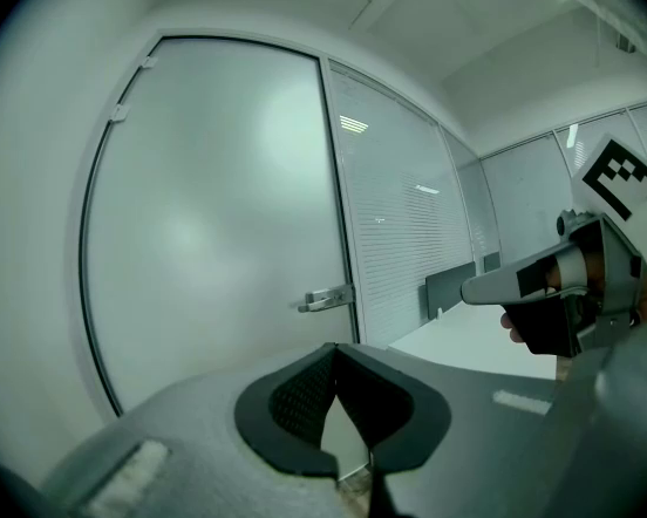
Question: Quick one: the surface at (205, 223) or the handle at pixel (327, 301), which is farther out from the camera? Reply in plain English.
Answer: That's the handle at pixel (327, 301).

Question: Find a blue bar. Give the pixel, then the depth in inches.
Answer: No blue bar in view, so I can't say.

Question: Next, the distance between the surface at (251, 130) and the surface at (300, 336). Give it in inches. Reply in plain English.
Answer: Looks like 28 in.

